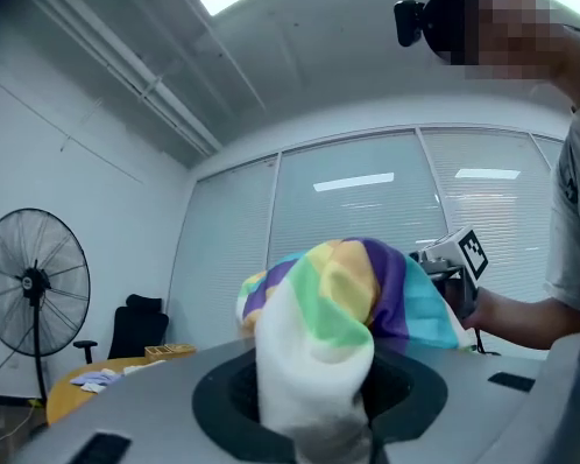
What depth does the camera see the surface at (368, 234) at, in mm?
Looks like 900mm.
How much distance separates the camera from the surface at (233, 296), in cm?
Close to 112.6cm.
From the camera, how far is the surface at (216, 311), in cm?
It's roughly 114.6cm from the lens.
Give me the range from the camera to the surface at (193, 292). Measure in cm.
It's about 131.2cm away.
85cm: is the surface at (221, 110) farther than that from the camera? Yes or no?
yes
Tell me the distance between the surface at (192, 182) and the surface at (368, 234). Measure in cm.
Straight line: 195.9cm.
